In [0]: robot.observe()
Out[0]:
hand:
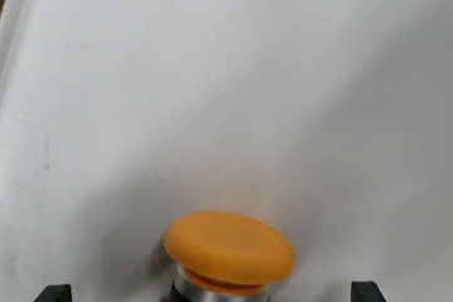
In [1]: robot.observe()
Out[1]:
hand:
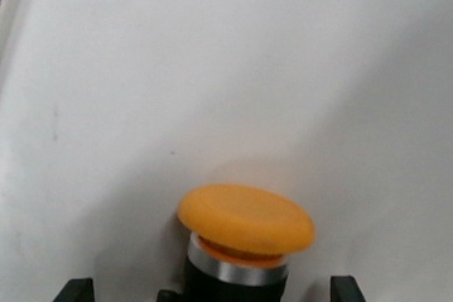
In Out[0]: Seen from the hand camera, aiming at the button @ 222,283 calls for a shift up.
